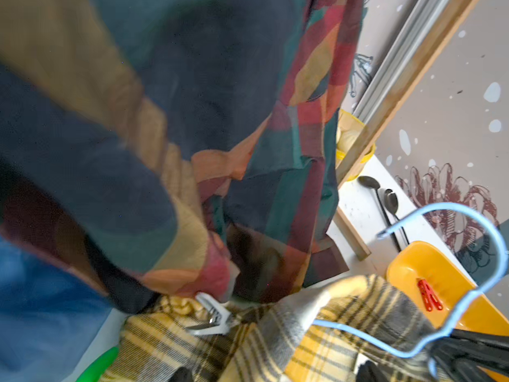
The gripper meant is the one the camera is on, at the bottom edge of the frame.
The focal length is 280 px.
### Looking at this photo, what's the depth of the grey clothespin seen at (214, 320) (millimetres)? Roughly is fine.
239

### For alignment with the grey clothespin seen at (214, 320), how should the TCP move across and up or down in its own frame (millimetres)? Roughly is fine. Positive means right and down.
(-49, 93)

